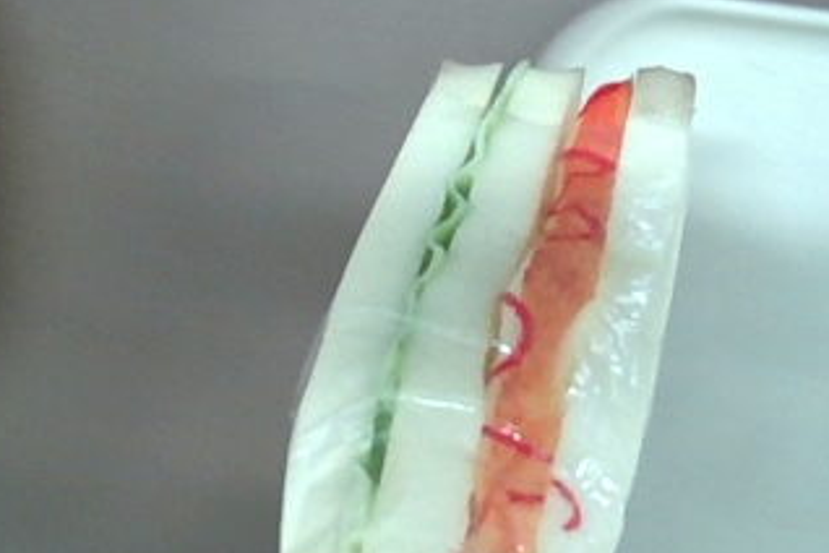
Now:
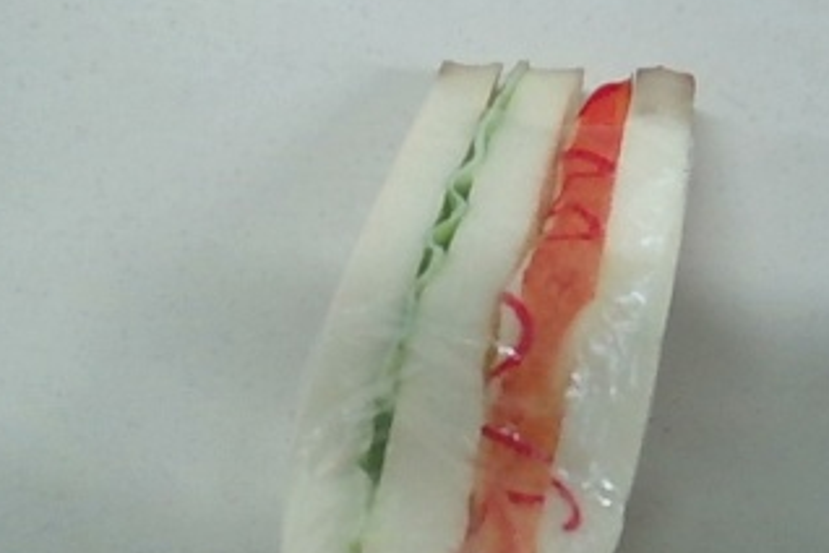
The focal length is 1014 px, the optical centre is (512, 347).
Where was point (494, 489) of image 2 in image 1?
moved
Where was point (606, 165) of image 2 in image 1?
moved
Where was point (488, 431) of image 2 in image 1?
moved
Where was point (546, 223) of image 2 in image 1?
moved
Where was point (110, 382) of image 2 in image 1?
out of view
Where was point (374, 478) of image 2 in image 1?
moved
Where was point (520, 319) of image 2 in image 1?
moved
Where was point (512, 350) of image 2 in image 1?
moved
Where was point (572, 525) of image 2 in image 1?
moved
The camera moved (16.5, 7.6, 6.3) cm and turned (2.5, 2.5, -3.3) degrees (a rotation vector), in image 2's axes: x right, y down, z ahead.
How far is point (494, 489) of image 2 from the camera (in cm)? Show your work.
Match in image 1: it moved, so can't triangulate
Depth ≈ 12.9 cm
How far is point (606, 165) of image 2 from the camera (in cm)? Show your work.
Match in image 1: it moved, so can't triangulate
Depth ≈ 16.1 cm
